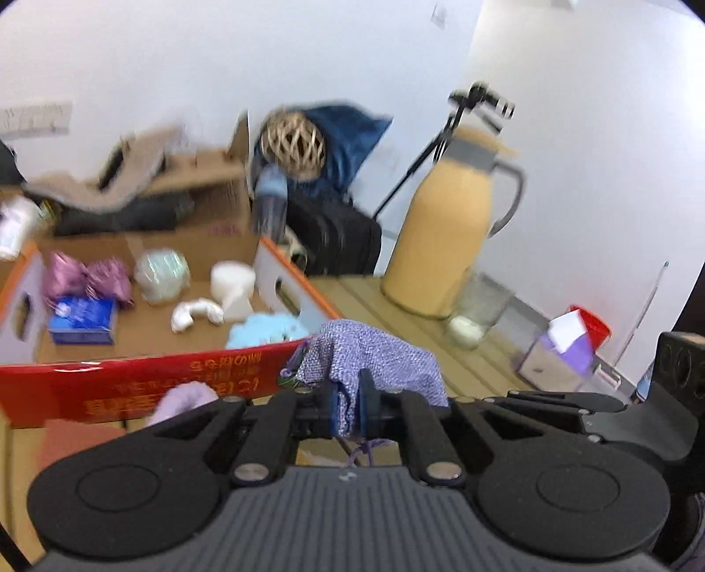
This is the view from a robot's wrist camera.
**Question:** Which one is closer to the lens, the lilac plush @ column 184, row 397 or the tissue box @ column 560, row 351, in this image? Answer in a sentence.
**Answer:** Of the tissue box @ column 560, row 351 and the lilac plush @ column 184, row 397, the one nearer the lens is the lilac plush.

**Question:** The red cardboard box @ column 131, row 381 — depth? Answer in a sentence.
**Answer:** The red cardboard box @ column 131, row 381 is at a depth of 19.1 centimetres.

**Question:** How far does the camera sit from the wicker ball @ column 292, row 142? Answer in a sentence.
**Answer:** The distance between the lens and the wicker ball @ column 292, row 142 is 79.6 centimetres.

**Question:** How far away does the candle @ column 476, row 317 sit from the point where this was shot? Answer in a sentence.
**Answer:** The candle @ column 476, row 317 is at a depth of 46.0 centimetres.

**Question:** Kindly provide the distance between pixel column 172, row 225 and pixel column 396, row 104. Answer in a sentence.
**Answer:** Measured point to point, pixel column 172, row 225 and pixel column 396, row 104 are 98.1 centimetres apart.

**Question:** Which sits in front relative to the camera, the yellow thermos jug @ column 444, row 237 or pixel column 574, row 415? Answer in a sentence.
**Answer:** Weighing the yellow thermos jug @ column 444, row 237 against pixel column 574, row 415 for camera distance, the nearer is pixel column 574, row 415.

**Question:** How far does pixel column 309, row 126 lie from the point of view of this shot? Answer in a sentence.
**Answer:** Pixel column 309, row 126 is at a depth of 80.2 centimetres.

